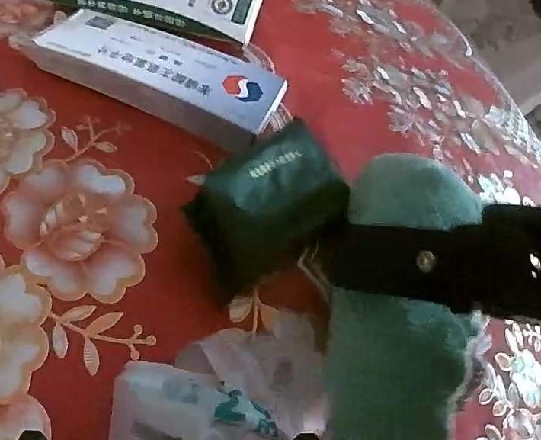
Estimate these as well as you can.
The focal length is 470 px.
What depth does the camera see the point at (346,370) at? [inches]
4.9in
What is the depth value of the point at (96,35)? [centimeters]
19.7cm
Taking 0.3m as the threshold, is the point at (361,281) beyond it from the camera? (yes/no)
no
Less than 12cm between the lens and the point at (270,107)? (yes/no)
no
